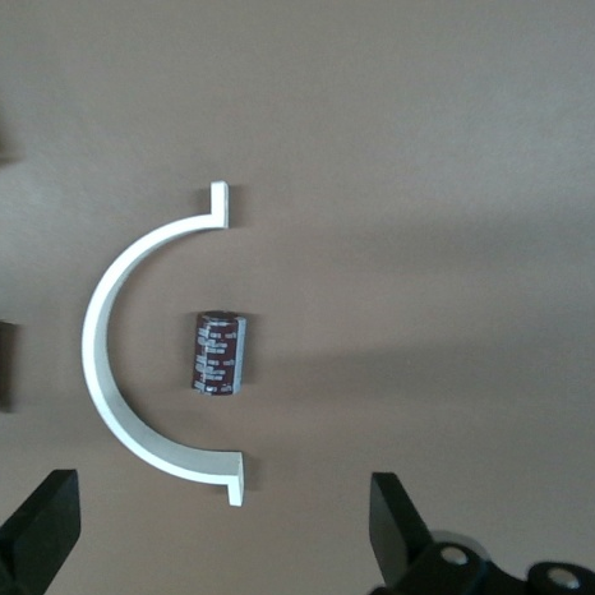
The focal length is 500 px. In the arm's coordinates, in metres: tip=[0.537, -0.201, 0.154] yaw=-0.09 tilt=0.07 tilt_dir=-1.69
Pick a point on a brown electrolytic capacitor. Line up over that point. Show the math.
Brown electrolytic capacitor: at (221, 328)
Spot straight below the gripper: (238, 382)
Error right in the picture ≈ -0.009 m
Error up in the picture ≈ 0.033 m
Picture right, in the arm's axes = (cos(yaw), sin(yaw)) = (cos(-0.09), sin(-0.09)) = (0.996, -0.090)
Picture up, in the arm's axes = (-sin(yaw), cos(yaw)) = (0.090, 0.996)
Move = error right × picture right + error up × picture up = -0.009 × (0.996, -0.090) + 0.033 × (0.090, 0.996) = (-0.006, 0.034) m
Goal = tip + move = (0.537, -0.201) + (-0.006, 0.034) = (0.531, -0.167) m
Distance to move = √((-0.006)² + 0.034²) = 0.035 m
Lined up before the move (within 0.02 m)? 0.035 ≥ 0.02, so no
